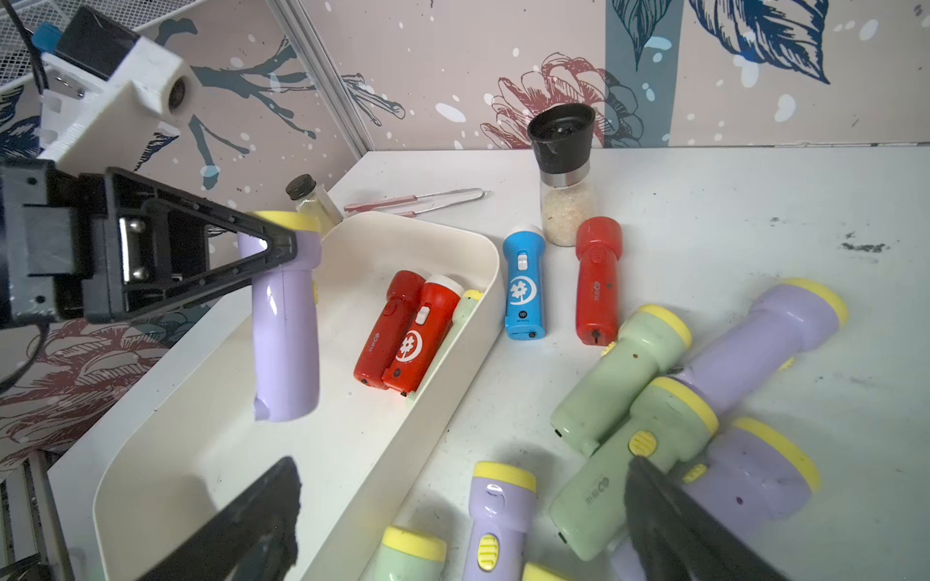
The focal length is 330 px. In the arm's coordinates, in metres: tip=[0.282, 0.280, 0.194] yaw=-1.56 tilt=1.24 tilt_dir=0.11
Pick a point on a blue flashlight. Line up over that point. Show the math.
Blue flashlight: pixel (524, 245)
Where the gripper would land: (542, 558)
Error right in the picture ≈ 0.028 m (as if seen from straight overhead; perspective puts the point's pixel left of the landing spot)
Error up in the picture ≈ 0.243 m
Picture right, in the arm's axes = (cos(yaw), sin(yaw)) = (cos(-1.56), sin(-1.56)) = (0.011, -1.000)
Picture up, in the arm's axes = (-sin(yaw), cos(yaw)) = (1.000, 0.011)
Move = error right × picture right + error up × picture up = 0.028 × (0.011, -1.000) + 0.243 × (1.000, 0.011) = (0.243, -0.025) m
Target = tip + move = (0.282, 0.280) + (0.243, -0.025) = (0.525, 0.255) m
Distance to move = √(0.243² + (-0.025)²) = 0.244 m
Lined up already (within 0.02 m)? 0.244 ≥ 0.02, so no
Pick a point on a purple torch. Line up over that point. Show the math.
Purple torch: pixel (282, 287)
Where the gripper would land: (542, 558)
Error right in the picture ≈ -0.107 m
Error up in the picture ≈ 0.098 m
Picture right, in the arm's axes = (cos(yaw), sin(yaw)) = (cos(-1.56), sin(-1.56)) = (0.011, -1.000)
Picture up, in the arm's axes = (-sin(yaw), cos(yaw)) = (1.000, 0.011)
Move = error right × picture right + error up × picture up = -0.107 × (0.011, -1.000) + 0.098 × (1.000, 0.011) = (0.097, 0.108) m
Target = tip + move = (0.282, 0.280) + (0.097, 0.108) = (0.379, 0.388) m
Distance to move = √(0.097² + 0.108²) = 0.145 m
Lined up already (within 0.02 m)? 0.145 ≥ 0.02, so no
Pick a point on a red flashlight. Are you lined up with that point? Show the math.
Red flashlight: pixel (598, 249)
Where the gripper would land: (542, 558)
Error right in the picture ≈ 0.095 m
Error up in the picture ≈ 0.215 m
Picture right, in the arm's axes = (cos(yaw), sin(yaw)) = (cos(-1.56), sin(-1.56)) = (0.011, -1.000)
Picture up, in the arm's axes = (-sin(yaw), cos(yaw)) = (1.000, 0.011)
Move = error right × picture right + error up × picture up = 0.095 × (0.011, -1.000) + 0.215 × (1.000, 0.011) = (0.216, -0.093) m
Target = tip + move = (0.282, 0.280) + (0.216, -0.093) = (0.498, 0.187) m
Distance to move = √(0.216² + (-0.093)²) = 0.235 m
Lined up (within 0.02 m)? 0.235 ≥ 0.02, so no
